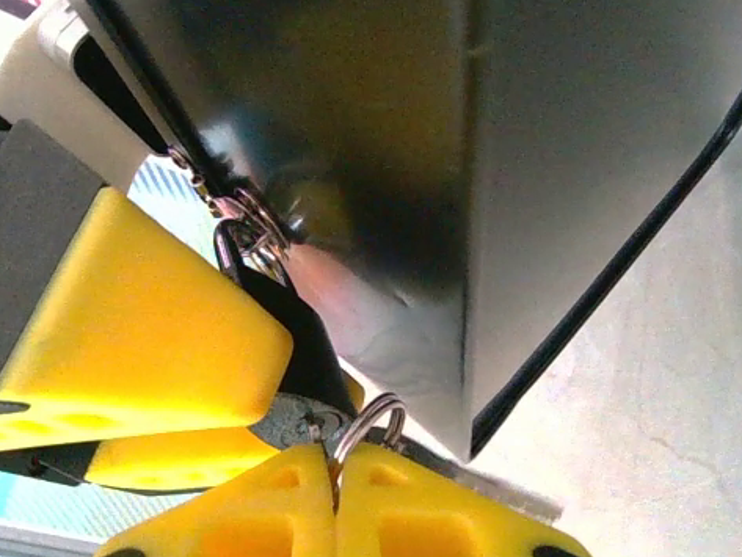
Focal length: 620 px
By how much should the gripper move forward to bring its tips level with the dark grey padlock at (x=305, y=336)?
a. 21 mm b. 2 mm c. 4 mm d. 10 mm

a

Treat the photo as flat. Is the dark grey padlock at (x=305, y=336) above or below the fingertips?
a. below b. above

b

